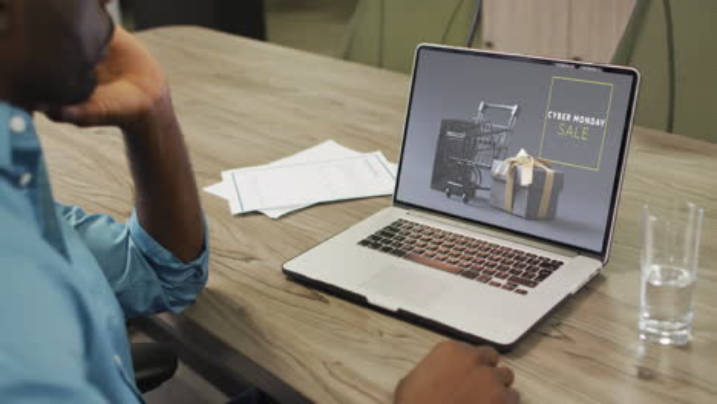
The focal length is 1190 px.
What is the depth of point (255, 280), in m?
1.474
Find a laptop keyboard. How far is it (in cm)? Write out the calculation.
Pixel: (463, 256)
Endpoints: (360, 241), (549, 276)
Span in pixels = √((549 − 360)² + (276 − 241)²) = 192 px
Physical span ≈ 23.5 cm
Distance from the camera = focal length × physical span / span in pixels = 1190 × 23.5 / 192 = 145.7 cm
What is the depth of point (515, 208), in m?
1.493
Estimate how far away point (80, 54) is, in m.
1.136
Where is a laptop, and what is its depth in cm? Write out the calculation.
Pixel: (489, 195)
Endpoints: (382, 311), (612, 66)
Span in pixels = √((612 − 382)² + (311 − 66)²) = 336 px
Physical span ≈ 41.4 cm
Distance from the camera = focal length × physical span / span in pixels = 1190 × 41.4 / 336 = 146.6 cm
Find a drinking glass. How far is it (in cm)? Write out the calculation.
Pixel: (668, 271)
Endpoints: (664, 343), (673, 204)
Span in pixels = √((673 − 664)² + (343 − 204)²) = 139 px
Physical span ≈ 15.6 cm
Distance from the camera = focal length × physical span / span in pixels = 1190 × 15.6 / 139 = 133.6 cm
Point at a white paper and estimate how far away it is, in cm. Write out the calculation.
Pixel: (301, 156)
Endpoints: (210, 193), (396, 164)
Span in pixels = √((396 − 210)² + (193 − 164)²) = 188 px
Physical span ≈ 29.3 cm
Distance from the camera = focal length × physical span / span in pixels = 1190 × 29.3 / 188 = 185.5 cm
